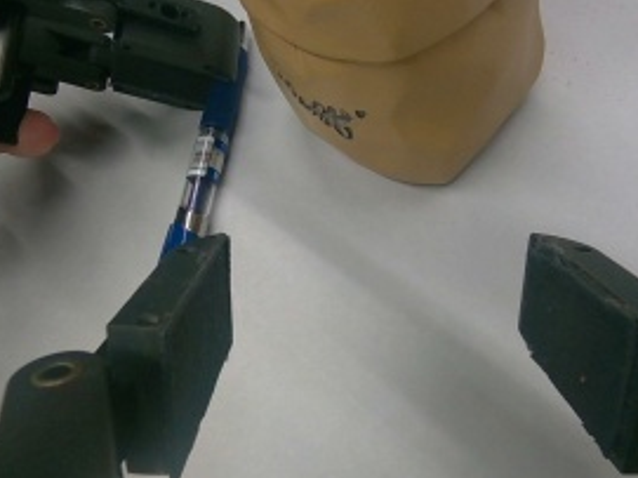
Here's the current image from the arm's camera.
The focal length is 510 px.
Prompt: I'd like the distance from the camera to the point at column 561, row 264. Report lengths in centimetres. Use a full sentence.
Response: Measured from the camera, the point at column 561, row 264 is 8.5 cm away.

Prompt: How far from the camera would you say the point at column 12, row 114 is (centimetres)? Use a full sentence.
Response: The z-distance from the camera to the point at column 12, row 114 is 17.5 cm.

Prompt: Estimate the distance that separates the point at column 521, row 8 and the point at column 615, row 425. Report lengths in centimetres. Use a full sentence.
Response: A straight line from the point at column 521, row 8 to the point at column 615, row 425 would be 9.0 cm long.

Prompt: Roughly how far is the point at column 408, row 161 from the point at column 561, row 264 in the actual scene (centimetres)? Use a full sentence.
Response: The estimated distance from the point at column 561, row 264 to the point at column 408, row 161 is 6.4 cm.

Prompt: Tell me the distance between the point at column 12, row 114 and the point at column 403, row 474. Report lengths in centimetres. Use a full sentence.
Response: The direct distance between the point at column 12, row 114 and the point at column 403, row 474 works out to 16.8 cm.

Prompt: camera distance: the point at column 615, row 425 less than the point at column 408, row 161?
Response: yes

